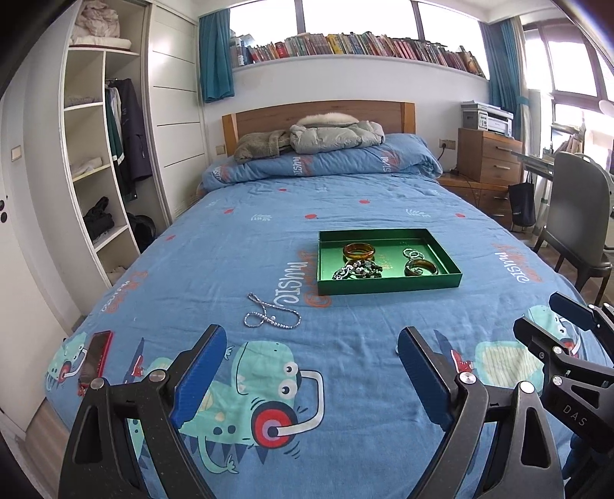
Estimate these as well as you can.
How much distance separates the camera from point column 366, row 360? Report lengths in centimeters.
32 cm
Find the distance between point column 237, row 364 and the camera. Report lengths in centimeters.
33 cm
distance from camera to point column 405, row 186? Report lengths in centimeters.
112 cm
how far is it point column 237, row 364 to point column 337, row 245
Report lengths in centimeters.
38 cm
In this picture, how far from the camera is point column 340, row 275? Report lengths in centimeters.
48 cm
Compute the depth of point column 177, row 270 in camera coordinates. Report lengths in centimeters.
58 cm
